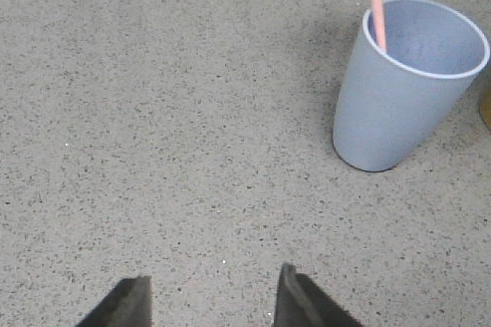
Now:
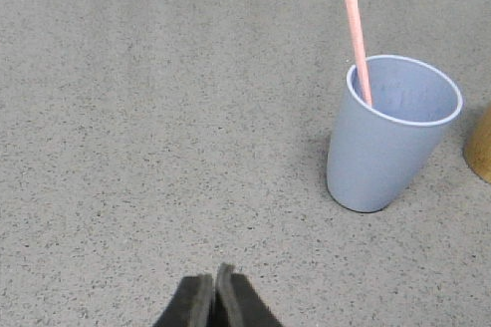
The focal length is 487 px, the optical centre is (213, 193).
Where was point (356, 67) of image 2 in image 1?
[371, 10]
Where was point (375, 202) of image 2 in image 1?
[385, 161]
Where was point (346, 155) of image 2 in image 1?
[356, 109]
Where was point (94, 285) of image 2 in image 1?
[80, 247]
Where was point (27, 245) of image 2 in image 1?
[8, 202]
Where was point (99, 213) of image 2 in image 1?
[86, 169]
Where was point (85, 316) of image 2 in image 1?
[71, 280]
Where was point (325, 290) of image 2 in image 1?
[327, 255]
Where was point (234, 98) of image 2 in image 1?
[234, 43]
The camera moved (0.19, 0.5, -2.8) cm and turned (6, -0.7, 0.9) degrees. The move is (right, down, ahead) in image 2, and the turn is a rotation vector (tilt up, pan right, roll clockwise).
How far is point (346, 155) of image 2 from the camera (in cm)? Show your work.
Match in image 1: (356, 109)
Lens distortion: small
With the camera's turn undone = (356, 109) rotated by (-6, 0.7, -0.9) degrees = (360, 158)
Shift in x = 360 - 346 = 14 px
Pixels from centre = 360 - 213 = 147 px
Depth = (focal length * move right - pixels from centre * move ahead) / shift = (487 * 0.19 - 147 * (-2.8)) / 14 = (92.53 - (-411.6)) / 14 = 504.13 / 14 = 36.0 cm
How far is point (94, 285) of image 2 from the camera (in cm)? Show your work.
Match in image 1: (80, 247)
Lens distortion: small
With the camera's turn undone = (80, 247) rotated by (-6, 0.7, -0.9) degrees = (85, 301)
Shift in y = 301 - 285 = 16 px
Pixels from centre = 301 - 193 = 108 px
Depth = (focal length * move down - pixels from centre * move ahead) / shift = (487 * 0.5 - 108 * (-2.8)) / 16 = (243.5 - (-302.4)) / 16 = 545.9 / 16 = 34.1 cm
